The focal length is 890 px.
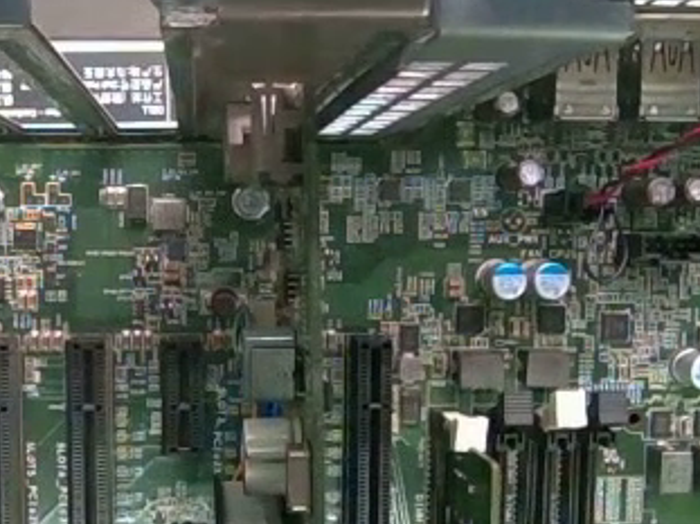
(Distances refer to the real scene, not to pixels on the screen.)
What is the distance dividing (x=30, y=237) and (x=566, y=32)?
13.2cm

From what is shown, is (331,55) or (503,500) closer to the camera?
(331,55)

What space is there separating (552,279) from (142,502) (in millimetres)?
103

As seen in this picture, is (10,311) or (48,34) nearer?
(48,34)

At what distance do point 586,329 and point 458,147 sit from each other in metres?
0.051

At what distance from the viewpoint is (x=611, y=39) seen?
0.095 metres

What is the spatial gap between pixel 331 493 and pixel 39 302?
0.257 ft

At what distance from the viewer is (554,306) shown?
0.208 meters

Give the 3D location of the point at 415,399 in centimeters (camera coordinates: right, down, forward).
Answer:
(1.4, 3.1, 20.4)

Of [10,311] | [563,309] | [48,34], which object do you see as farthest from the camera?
[563,309]

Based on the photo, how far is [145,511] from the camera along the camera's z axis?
0.194 metres

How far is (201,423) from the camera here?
0.633 feet

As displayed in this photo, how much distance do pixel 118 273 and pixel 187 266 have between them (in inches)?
0.61

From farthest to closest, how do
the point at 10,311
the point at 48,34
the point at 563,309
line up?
the point at 563,309
the point at 10,311
the point at 48,34

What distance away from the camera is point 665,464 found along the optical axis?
211mm

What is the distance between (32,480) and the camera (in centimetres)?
18.9

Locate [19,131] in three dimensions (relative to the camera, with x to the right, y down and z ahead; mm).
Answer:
(-70, -28, 181)

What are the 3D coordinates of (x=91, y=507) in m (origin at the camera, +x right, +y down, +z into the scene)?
(-0.058, 0.055, 0.191)

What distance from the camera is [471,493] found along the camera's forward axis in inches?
7.22

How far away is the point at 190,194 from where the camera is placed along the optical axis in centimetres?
19.4

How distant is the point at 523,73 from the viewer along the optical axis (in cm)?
11.4
